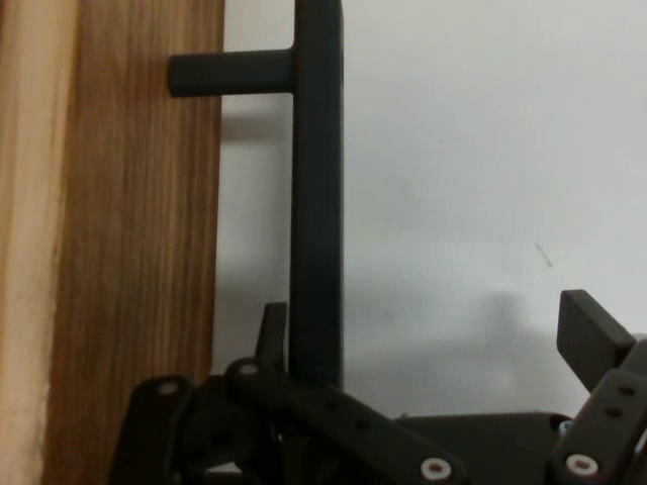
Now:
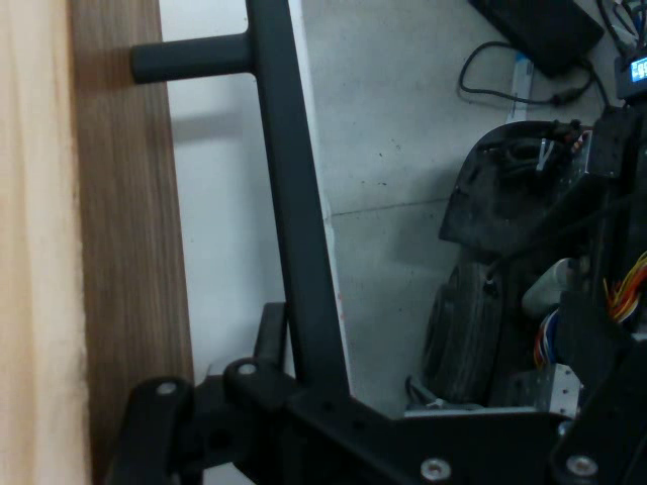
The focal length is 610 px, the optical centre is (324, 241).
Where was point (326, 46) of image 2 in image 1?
out of view
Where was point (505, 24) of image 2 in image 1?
out of view
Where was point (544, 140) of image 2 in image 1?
out of view
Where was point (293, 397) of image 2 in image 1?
on the gripper
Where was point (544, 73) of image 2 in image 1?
out of view
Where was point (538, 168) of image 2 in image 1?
out of view
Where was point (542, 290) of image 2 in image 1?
out of view
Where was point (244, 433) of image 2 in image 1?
moved
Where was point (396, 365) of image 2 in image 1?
out of view
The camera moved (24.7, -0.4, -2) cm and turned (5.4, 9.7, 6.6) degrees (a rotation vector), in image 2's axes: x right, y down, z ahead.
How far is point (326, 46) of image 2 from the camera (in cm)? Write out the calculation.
Match in image 1: out of view, so can't triangulate
Depth by eye ≈ 85.8 cm
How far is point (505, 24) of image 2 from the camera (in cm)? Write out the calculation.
Match in image 1: out of view, so can't triangulate
Depth by eye ≈ 86.0 cm
